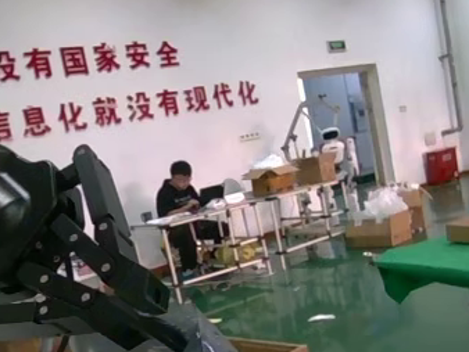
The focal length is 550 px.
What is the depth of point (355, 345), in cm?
294.9
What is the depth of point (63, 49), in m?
5.111
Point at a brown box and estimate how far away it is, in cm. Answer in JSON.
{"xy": [269, 180], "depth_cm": 478.2}
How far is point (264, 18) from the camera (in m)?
6.086
